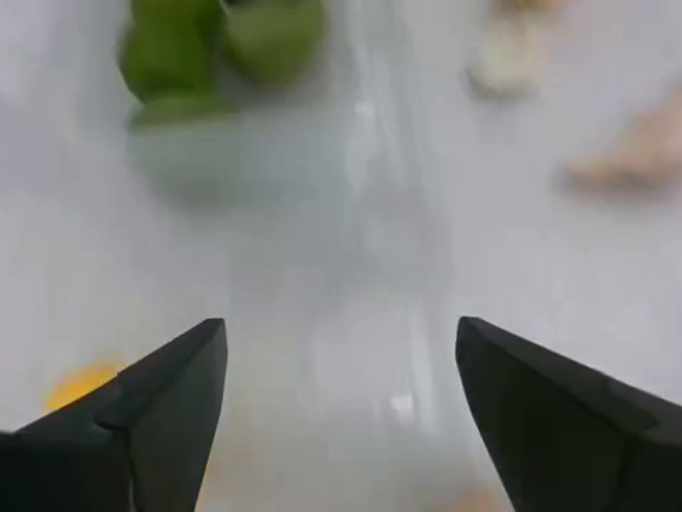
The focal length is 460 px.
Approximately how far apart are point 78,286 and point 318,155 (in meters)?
0.145

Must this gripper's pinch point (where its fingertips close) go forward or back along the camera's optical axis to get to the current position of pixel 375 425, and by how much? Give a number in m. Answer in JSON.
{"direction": "forward", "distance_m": 0.097}

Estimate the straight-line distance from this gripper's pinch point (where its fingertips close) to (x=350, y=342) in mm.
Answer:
112

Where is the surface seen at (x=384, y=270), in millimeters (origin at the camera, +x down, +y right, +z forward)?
(7, 21, 233)

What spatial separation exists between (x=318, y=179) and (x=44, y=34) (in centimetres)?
21.8

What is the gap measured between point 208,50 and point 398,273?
0.157 metres

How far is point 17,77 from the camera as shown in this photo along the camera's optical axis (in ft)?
0.916

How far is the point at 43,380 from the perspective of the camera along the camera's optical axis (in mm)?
211

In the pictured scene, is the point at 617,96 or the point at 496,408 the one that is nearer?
the point at 496,408

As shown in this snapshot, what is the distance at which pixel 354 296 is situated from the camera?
0.748ft

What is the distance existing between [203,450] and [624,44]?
0.318 m

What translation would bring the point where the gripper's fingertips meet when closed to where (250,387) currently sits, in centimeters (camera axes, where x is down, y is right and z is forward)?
(4.2, -4.3, 10.2)

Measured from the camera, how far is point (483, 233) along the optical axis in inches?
9.47

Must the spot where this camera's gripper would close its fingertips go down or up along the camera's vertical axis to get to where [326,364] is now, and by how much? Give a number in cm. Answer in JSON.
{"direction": "down", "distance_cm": 3.1}

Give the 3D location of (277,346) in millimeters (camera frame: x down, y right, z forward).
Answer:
(43, -30, 219)

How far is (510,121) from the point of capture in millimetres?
265

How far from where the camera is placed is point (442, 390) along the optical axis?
212mm

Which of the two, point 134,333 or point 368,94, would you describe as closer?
point 134,333

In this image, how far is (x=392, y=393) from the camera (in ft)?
0.693

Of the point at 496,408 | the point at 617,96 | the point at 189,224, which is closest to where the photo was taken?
the point at 496,408

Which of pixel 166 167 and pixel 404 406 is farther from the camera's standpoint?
pixel 166 167

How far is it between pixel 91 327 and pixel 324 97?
0.180m

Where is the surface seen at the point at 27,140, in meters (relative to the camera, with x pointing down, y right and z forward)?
(-0.070, -0.188, 0.261)

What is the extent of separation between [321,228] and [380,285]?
42 millimetres

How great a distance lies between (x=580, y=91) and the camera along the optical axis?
0.272m

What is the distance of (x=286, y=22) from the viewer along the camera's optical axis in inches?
9.51

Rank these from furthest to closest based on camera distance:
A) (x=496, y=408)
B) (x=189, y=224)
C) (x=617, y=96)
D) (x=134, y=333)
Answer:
(x=617, y=96), (x=189, y=224), (x=134, y=333), (x=496, y=408)
